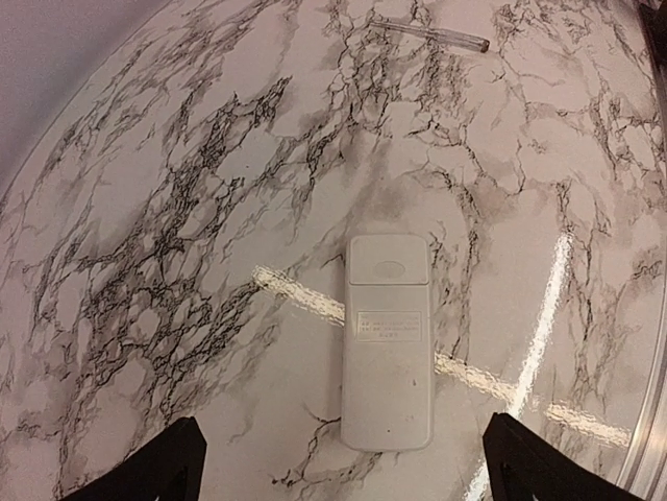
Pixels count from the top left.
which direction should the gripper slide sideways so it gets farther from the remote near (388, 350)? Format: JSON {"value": "left"}
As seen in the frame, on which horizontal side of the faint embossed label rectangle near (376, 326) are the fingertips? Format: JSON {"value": "left"}
